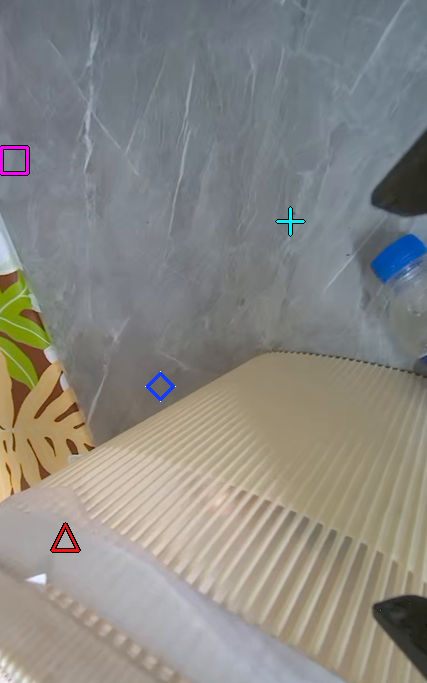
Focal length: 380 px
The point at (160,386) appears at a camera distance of 44.8 centimeters.
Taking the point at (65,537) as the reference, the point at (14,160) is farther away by 31.6 centimeters.
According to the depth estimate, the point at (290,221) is 32.4 centimeters from the camera.
